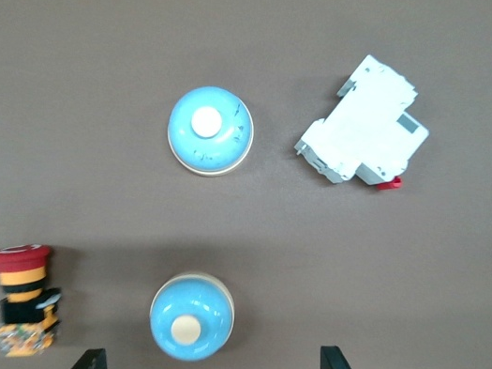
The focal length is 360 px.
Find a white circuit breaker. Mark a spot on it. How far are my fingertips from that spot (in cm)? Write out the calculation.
Where the fingertips would meet: at (213, 354), depth ~ 16.4 cm
White circuit breaker: at (367, 140), depth ~ 24.3 cm
Forward = object depth - fingertip depth = 24.3 - 16.4 = 7.9 cm
Right of the fingertips ~ 9.9 cm
Down from the fingertips ~ -11.5 cm
Total distance = sqrt(forward**2 + right**2 + down**2) = sqrt(7.9**2 + 9.9**2 + (-11.5)**2) = 17.1 cm
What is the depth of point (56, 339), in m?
0.285
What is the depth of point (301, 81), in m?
0.276
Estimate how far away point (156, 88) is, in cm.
27.7
